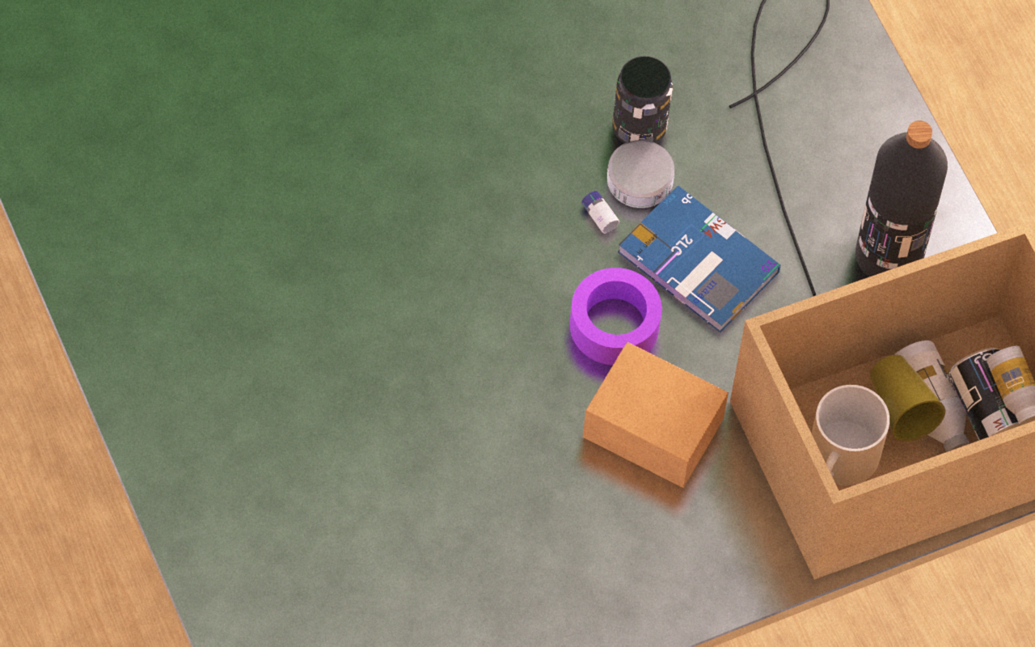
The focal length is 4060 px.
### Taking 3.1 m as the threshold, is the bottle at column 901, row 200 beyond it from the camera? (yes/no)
Yes

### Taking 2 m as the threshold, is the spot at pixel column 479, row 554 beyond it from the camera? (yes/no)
Yes

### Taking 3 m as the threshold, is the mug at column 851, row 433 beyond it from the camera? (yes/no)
Yes

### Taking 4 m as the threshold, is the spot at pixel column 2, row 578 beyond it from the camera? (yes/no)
Yes

